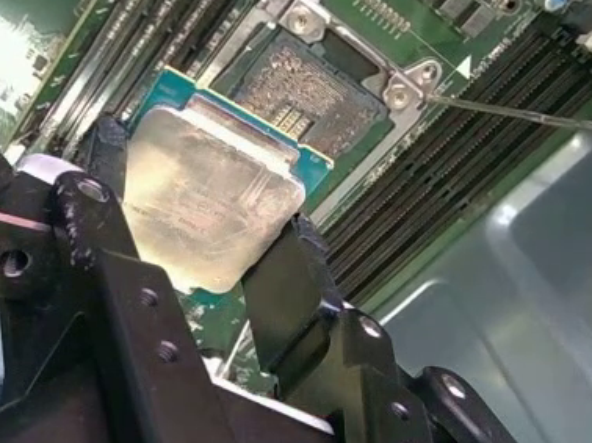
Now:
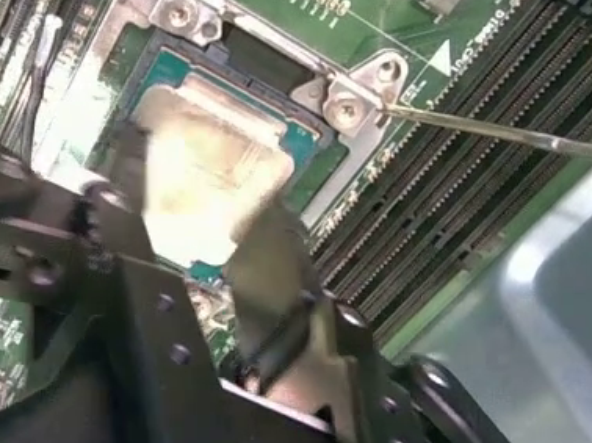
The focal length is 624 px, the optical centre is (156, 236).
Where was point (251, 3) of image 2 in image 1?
[345, 18]
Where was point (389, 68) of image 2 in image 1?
[429, 70]
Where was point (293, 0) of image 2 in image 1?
[373, 19]
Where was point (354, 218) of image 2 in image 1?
[391, 174]
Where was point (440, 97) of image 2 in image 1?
[460, 94]
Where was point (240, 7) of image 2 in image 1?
[338, 19]
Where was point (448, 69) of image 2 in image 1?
[468, 74]
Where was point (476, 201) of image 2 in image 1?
[476, 168]
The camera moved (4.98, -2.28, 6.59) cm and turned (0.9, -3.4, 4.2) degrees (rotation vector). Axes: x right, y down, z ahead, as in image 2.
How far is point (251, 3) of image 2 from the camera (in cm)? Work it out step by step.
In image 1: (345, 18)
Lens distortion: small
Without the rotation = (345, 18) rotated by (-0.9, 3.4, -4.2) degrees = (368, 10)
Shift in x = 368 - 251 = 117 px
Pixels from centre = 368 - 156 = 212 px
Depth = (focal length · move right - pixels from centre · move ahead) / shift = (624 · 4.98 - 212 · 6.59) / 117 = (3107.52 - 1397.08) / 117 = 1710.44 / 117 = 14.6 cm
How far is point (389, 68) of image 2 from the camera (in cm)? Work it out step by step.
In image 1: (429, 70)
Lens distortion: small
Without the rotation = (429, 70) rotated by (-0.9, 3.4, -4.2) degrees = (460, 55)
Shift in x = 460 - 389 = 71 px
Pixels from centre = 460 - 156 = 304 px
Depth = (focal length · move right - pixels from centre · move ahead) / shift = (624 · 4.98 - 304 · 6.59) / 71 = (3107.52 - 2003.36) / 71 = 1104.16 / 71 = 15.6 cm
